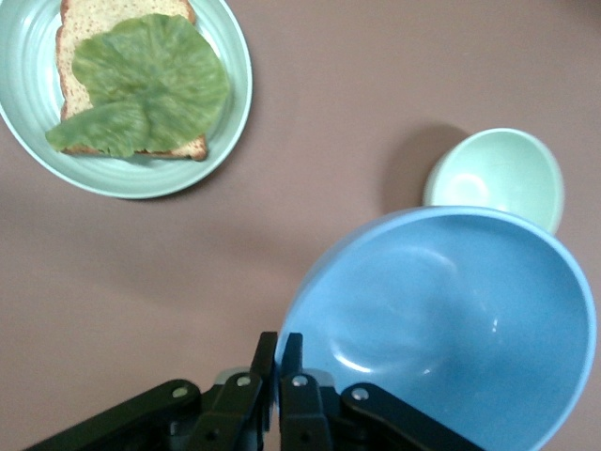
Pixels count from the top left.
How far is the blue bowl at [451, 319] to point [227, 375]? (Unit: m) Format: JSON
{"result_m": 0.120}
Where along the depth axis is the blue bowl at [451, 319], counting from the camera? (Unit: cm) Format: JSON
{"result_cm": 18.7}
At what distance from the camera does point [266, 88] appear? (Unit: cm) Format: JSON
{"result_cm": 33.8}
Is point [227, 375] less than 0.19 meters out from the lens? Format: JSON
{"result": true}
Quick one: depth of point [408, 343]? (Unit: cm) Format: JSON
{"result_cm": 19.5}
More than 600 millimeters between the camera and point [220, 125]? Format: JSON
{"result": false}
